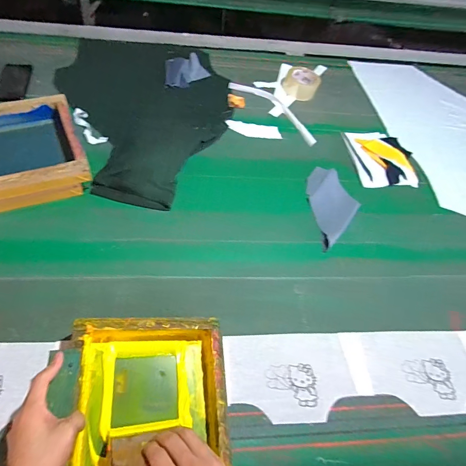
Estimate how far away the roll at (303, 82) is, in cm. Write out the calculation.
Endpoints: (311, 69), (294, 100)
True span: about 10.9 cm
Span in pixels = sqrt((311 - 294)^2 + (100 - 69)^2) = 35 px
Focal length: about 330 px
Distance = focal length * true span / span in pixels = 330 * 10.9 / 35 = 102.8 cm
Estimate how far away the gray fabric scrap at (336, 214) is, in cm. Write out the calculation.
Endpoints: (316, 167), (338, 239)
True span: about 17.5 cm
Span in pixels = sqrt((338 - 316)^2 + (239 - 167)^2) = 75 px
Distance = focal length * true span / span in pixels = 330 * 17.5 / 75 = 77.0 cm
